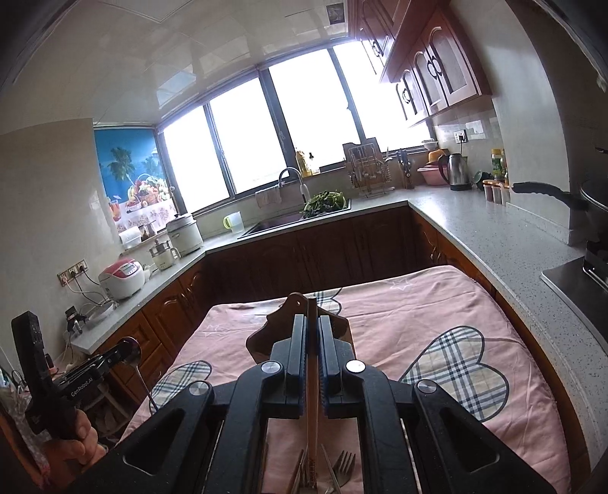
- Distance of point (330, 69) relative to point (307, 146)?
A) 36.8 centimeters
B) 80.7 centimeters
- B)
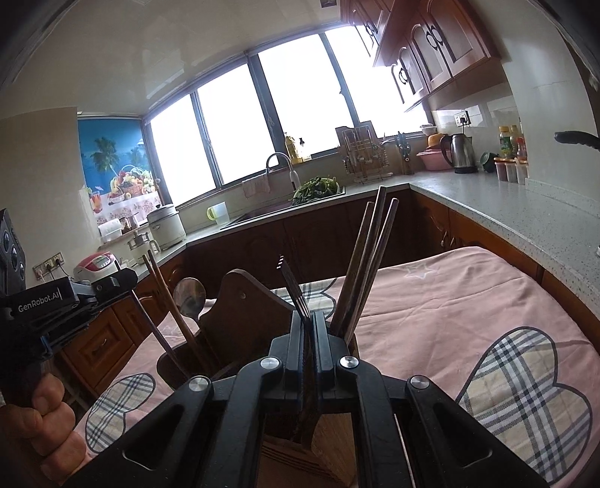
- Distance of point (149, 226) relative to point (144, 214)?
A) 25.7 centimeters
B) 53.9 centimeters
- B)
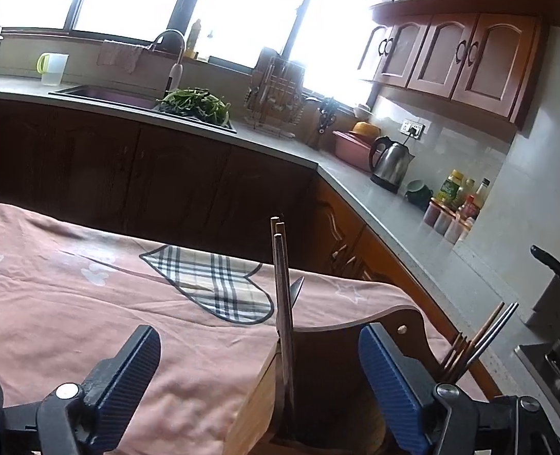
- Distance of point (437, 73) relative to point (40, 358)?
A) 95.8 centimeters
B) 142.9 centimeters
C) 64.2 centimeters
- B)
